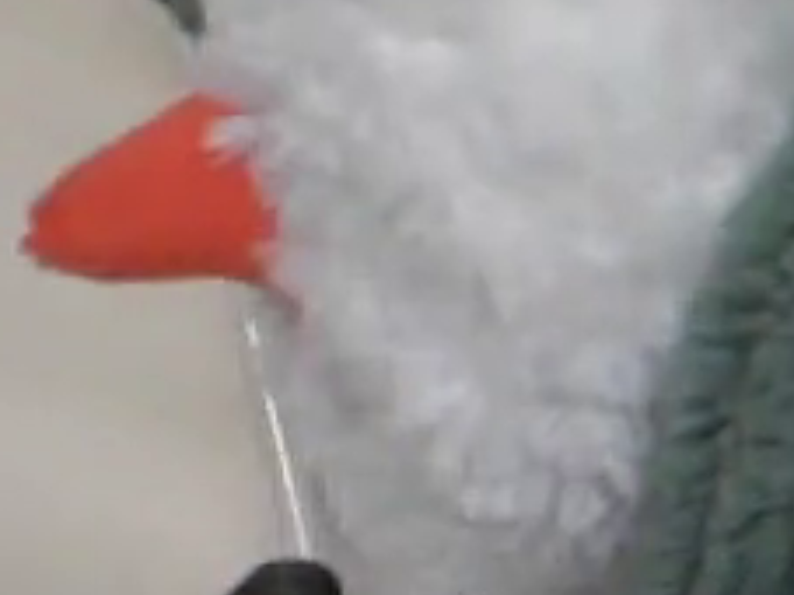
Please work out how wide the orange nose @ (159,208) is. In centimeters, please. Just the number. 2.2
